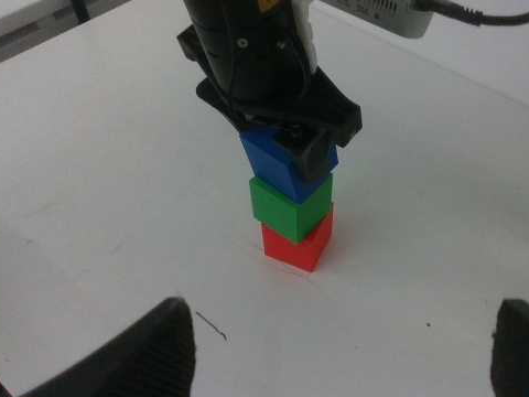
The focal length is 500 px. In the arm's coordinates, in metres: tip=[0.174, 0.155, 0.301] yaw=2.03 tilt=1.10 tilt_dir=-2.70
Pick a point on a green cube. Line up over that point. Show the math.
Green cube: pixel (291, 218)
Where the gripper would land: below the picture
Gap right in the picture: about -0.022 m
Gap up in the picture: about 0.208 m
Picture right, in the arm's axes = (cos(yaw), sin(yaw)) = (cos(2.03), sin(2.03)) = (-0.443, 0.896)
Picture up, in the arm's axes = (-sin(yaw), cos(yaw)) = (-0.896, -0.443)
Move = gap right * picture right + gap up * picture up = -0.022 * (-0.443, 0.896) + 0.208 * (-0.896, -0.443) = (-0.177, -0.112) m
Target = tip + move = (0.174, 0.155) + (-0.177, -0.112) = (-0.003, 0.043) m
Distance to move = sqrt((-0.177)^2 + (-0.112)^2) = 0.209 m
Lined up before moving (within 0.02 m)? 0.209 >= 0.02, so no
